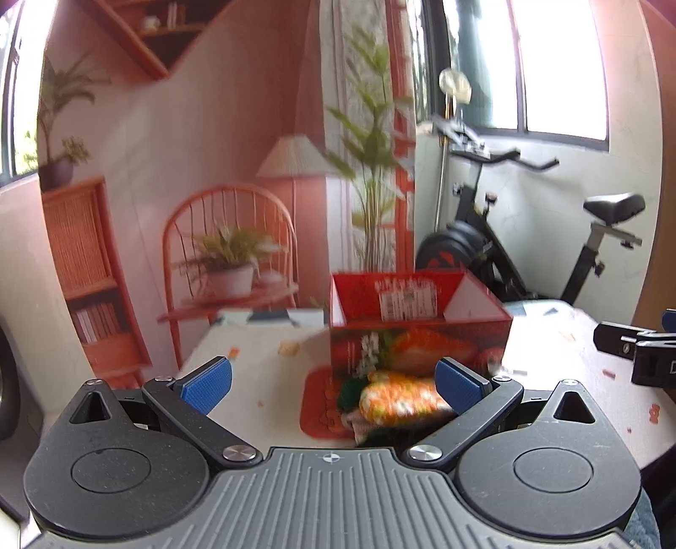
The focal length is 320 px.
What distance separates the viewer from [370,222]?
1.091 metres

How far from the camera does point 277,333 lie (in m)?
0.702

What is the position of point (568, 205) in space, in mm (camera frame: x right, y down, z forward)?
(999, -338, 1022)

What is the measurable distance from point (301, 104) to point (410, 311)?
0.669 meters

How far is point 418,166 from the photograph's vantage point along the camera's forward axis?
1.512m

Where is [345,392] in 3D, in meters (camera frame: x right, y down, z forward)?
(0.020, 0.163, 0.457)

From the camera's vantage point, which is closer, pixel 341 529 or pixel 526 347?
pixel 341 529

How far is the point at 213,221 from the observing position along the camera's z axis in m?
0.838

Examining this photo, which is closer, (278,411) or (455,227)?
(278,411)

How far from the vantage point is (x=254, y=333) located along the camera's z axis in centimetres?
70.1

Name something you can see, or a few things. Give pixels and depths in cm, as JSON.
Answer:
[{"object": "red mat", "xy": [321, 406], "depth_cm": 48.7}, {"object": "red strawberry-print cardboard box", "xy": [418, 334], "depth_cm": 46.6}, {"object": "folded orange floral cloth", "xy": [399, 399], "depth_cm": 37.6}]

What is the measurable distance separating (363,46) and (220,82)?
1.667 feet

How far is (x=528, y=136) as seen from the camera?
120.1 cm

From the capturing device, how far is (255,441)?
1.362 feet

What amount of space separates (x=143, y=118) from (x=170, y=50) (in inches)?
8.19

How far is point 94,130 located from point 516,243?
1.701 m

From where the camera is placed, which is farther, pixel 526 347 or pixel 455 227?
pixel 455 227

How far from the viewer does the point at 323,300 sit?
111.5 centimetres
